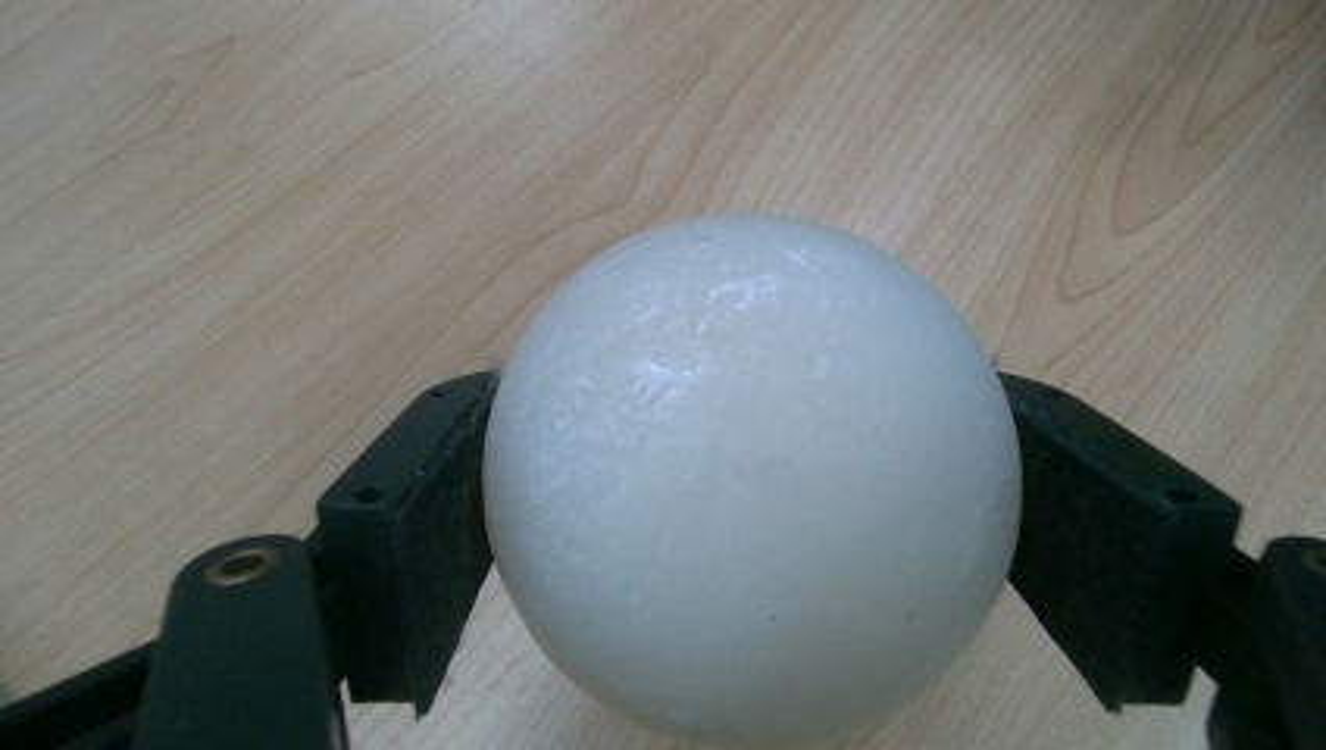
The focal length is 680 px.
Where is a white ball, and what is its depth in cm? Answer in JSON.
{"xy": [752, 476], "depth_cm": 6.8}
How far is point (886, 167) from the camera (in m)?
0.202
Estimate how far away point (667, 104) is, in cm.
21.7
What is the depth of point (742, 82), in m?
0.217
